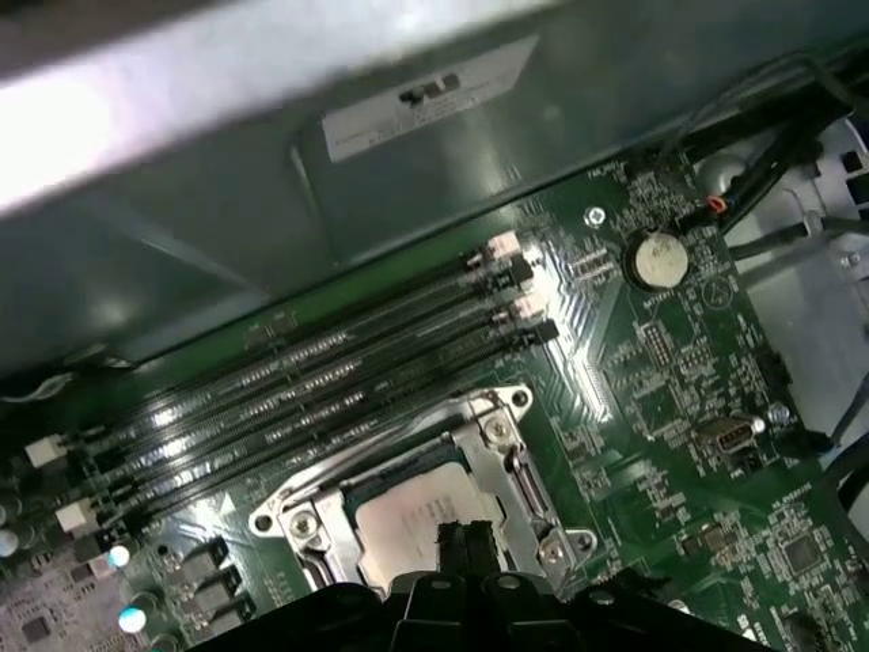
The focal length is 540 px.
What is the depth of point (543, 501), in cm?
18.1
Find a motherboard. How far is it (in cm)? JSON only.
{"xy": [557, 372], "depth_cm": 18.8}
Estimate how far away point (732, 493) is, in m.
0.196
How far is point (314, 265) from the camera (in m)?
0.150
